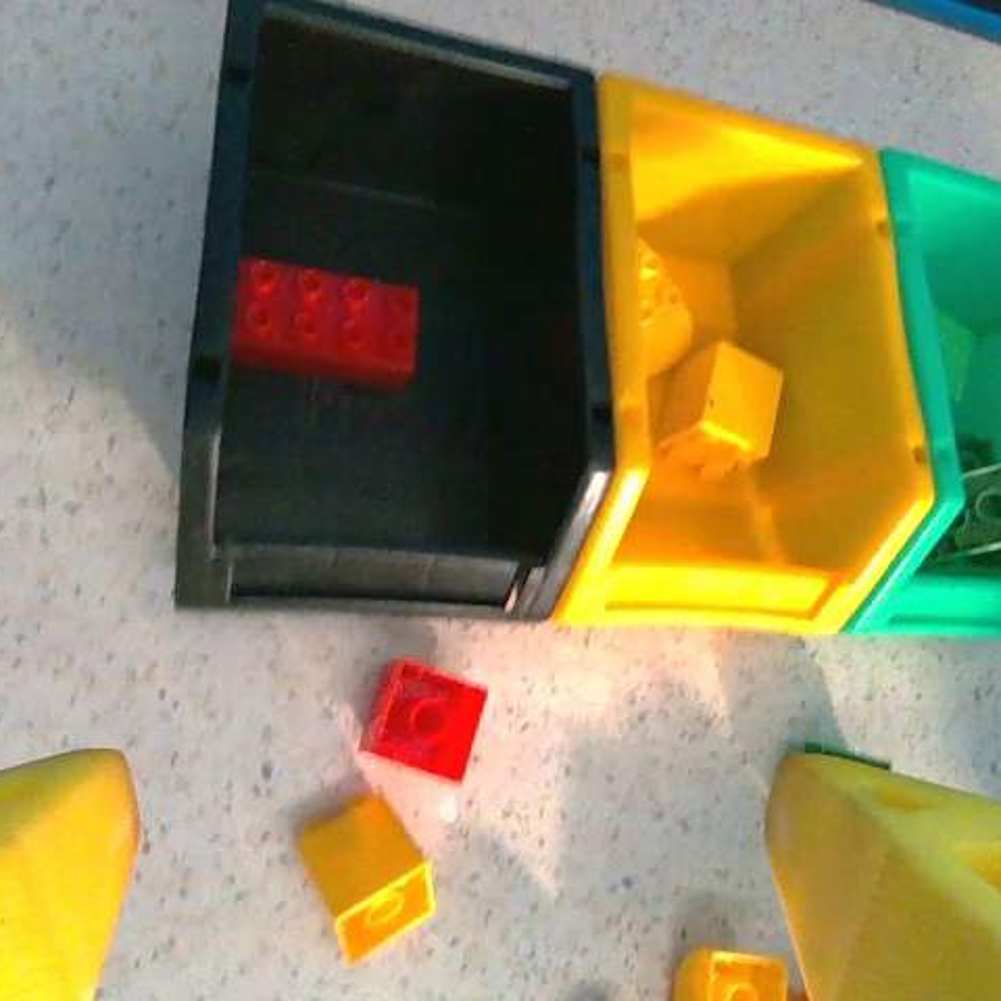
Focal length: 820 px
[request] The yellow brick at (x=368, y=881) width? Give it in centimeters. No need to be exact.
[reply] 3 cm
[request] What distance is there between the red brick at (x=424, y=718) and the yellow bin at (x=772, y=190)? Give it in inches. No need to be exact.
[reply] 9 in
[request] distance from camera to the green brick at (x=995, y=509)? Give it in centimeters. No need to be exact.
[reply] 32 cm
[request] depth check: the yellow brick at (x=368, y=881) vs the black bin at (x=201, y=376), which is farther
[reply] the yellow brick
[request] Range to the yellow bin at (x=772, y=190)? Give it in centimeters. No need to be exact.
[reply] 32 cm
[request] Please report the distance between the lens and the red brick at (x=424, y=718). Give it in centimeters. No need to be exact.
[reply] 26 cm
